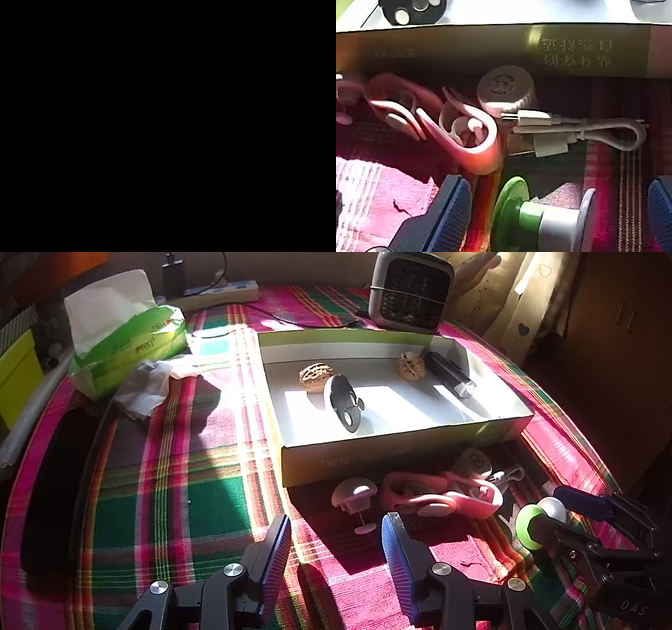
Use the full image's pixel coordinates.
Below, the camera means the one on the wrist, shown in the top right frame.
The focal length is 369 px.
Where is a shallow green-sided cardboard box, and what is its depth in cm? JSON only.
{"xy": [499, 46], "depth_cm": 17.8}
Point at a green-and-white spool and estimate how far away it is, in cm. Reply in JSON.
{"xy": [544, 230], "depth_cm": 11.4}
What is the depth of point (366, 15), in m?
0.249
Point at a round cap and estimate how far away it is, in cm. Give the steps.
Pixel: (505, 89)
Edges: (477, 97), (533, 82)
Size in pixels = sqrt((533 - 477)**2 + (97 - 82)**2) = 58 px
True size ~ 2.6 cm
Depth = focal length * true size / size in pixels = 369 * 2.6 / 58 = 16.5 cm
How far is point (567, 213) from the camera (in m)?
0.115
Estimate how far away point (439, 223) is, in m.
0.090
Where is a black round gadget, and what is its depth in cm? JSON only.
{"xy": [413, 3], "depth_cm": 21.7}
